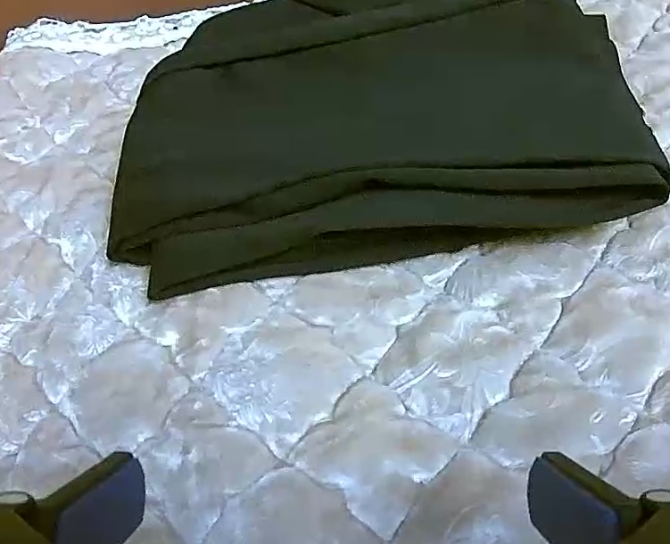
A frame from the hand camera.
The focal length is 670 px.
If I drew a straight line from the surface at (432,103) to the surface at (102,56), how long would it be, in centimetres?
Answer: approx. 21.7 cm
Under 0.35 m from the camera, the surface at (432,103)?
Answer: yes
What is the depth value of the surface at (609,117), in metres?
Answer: approx. 0.242 m
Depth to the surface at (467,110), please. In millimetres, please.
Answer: approx. 253 mm
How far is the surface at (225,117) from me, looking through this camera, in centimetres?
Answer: approx. 27.7 cm
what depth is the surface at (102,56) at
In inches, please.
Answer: approx. 14.4 in
